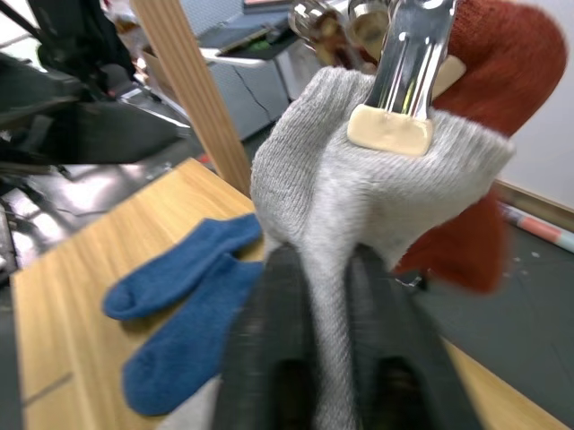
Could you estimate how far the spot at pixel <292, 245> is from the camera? 9.2 centimeters
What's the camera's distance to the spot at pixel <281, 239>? 9.8 centimeters
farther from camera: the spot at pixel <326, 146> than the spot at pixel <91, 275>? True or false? false
